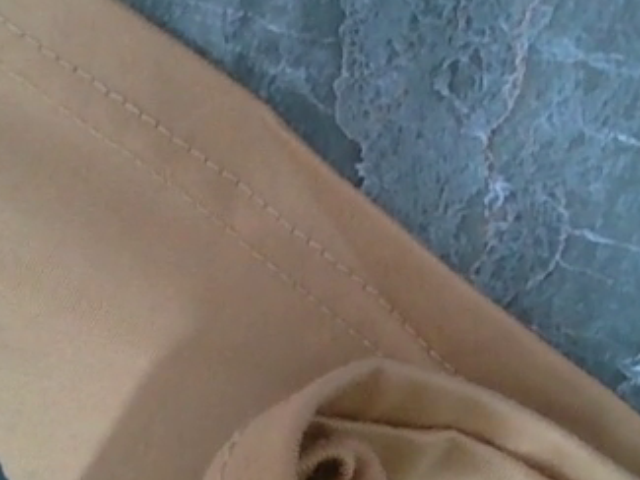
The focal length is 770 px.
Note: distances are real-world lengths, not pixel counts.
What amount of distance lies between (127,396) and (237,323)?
0.02 meters

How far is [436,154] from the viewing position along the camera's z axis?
0.11 meters

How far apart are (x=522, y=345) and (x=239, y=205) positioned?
1.92 inches

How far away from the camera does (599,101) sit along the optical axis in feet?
0.36

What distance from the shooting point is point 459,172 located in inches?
4.52

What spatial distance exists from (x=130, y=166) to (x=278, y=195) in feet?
0.07

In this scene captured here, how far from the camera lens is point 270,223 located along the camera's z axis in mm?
118

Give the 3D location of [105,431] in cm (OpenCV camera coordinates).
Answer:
(-3.6, 3.3, 13.0)

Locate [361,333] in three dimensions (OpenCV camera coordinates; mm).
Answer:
(6, 15, 120)

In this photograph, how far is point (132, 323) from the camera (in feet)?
0.41

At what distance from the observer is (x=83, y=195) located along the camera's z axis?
11.8cm

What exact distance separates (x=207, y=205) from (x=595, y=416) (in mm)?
69

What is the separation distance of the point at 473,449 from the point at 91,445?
65 mm

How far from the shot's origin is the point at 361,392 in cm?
11.2

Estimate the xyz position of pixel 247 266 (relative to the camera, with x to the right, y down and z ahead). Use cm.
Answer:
(-1.1, 0.4, 11.9)

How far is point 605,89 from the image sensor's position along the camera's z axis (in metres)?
0.11

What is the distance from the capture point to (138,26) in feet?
0.37
